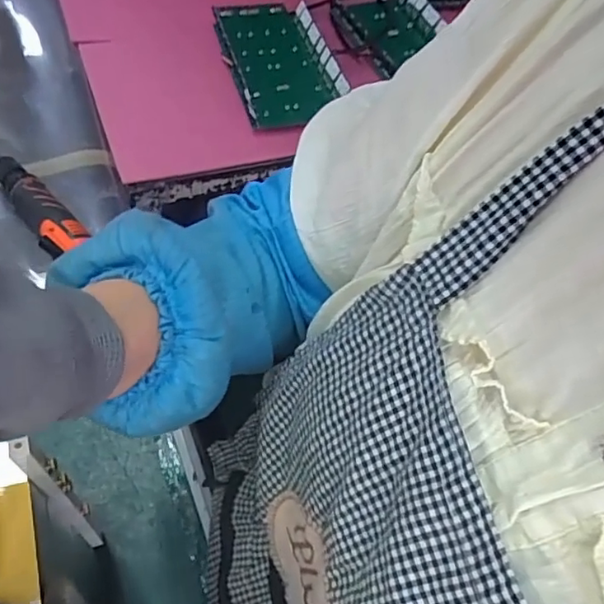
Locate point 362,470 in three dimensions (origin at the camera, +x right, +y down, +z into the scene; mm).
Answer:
(24, 70, 244)

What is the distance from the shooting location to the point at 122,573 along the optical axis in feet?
1.53

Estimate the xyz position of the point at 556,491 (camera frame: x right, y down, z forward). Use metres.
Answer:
(0.080, 0.061, 0.193)

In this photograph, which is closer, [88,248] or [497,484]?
[497,484]

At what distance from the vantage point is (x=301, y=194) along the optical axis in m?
0.33

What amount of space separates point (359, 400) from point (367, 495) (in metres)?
0.04

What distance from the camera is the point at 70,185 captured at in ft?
2.20

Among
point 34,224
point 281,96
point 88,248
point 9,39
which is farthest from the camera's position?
point 9,39

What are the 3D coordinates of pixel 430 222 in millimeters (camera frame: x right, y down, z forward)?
(54, -34, 257)

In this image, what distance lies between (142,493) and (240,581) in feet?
0.52

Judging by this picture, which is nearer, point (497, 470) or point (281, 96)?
point (497, 470)

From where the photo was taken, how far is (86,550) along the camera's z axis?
0.47m

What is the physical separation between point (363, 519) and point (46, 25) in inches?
37.43

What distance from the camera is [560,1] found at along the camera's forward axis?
0.23 metres

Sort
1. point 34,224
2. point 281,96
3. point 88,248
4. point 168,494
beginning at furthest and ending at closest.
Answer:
point 281,96
point 34,224
point 168,494
point 88,248

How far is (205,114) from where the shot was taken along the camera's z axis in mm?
804

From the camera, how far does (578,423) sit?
0.20 m

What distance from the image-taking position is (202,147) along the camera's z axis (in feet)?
2.54

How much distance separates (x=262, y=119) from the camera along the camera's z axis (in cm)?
78.2

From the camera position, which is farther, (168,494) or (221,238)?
(168,494)

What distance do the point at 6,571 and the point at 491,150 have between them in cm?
31.6

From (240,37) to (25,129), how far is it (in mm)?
362

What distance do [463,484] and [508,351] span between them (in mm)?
53
